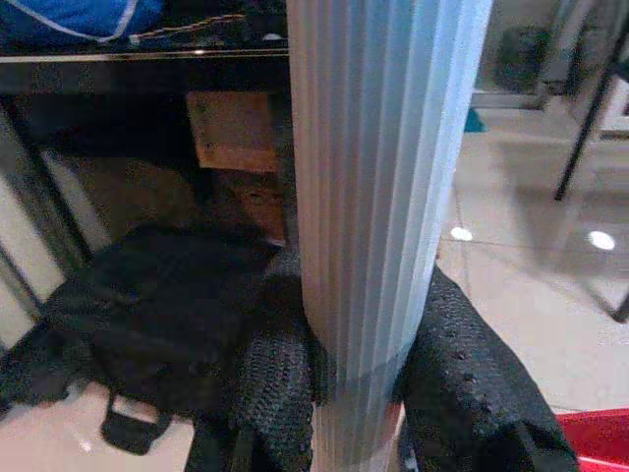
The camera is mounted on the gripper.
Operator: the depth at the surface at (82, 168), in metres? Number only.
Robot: 1.10
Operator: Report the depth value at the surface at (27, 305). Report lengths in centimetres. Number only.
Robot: 104
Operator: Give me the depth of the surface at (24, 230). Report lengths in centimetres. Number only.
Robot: 102
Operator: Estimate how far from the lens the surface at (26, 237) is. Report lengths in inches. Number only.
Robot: 40
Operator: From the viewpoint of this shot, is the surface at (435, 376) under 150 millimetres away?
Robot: yes
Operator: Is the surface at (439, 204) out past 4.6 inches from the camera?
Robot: no
